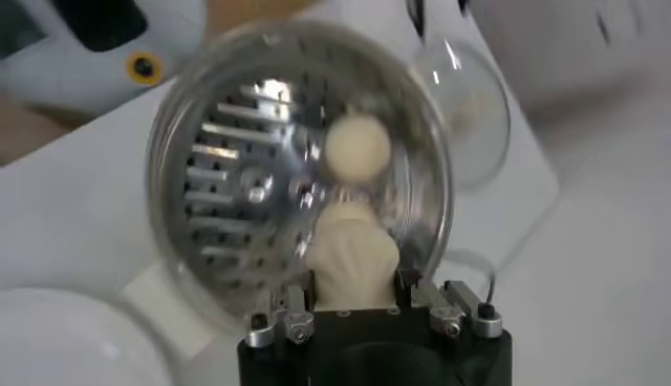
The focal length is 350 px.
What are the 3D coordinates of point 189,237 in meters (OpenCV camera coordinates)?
(-0.140, 0.036, 0.323)

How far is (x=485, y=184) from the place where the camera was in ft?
2.23

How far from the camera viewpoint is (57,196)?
40.7 cm

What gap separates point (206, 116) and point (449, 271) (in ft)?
1.66

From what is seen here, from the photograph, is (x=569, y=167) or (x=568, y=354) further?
(x=569, y=167)

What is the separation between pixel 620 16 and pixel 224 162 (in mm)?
898

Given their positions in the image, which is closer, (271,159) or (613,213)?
(271,159)

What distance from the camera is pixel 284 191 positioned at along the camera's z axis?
37.0 centimetres

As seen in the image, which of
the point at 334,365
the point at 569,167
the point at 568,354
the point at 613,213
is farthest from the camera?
the point at 569,167

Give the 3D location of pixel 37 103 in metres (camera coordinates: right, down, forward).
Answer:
(-0.748, -0.239, 0.849)

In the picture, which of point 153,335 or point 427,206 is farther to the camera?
point 153,335

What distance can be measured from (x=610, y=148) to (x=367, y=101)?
727 mm

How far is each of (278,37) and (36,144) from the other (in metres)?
1.09

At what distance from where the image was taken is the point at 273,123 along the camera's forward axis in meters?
0.37

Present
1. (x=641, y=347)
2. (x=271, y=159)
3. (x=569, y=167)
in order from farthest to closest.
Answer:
1. (x=569, y=167)
2. (x=641, y=347)
3. (x=271, y=159)

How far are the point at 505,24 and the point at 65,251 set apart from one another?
42.93 inches

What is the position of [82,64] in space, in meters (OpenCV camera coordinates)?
(-0.635, -0.334, 0.846)

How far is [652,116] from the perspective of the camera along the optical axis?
0.81 m

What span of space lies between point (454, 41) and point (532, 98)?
46.5 cm

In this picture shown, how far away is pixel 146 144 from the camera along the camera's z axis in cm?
45.2

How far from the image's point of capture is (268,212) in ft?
1.19

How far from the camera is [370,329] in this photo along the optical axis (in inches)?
5.96

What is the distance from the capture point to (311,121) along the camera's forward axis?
384 mm
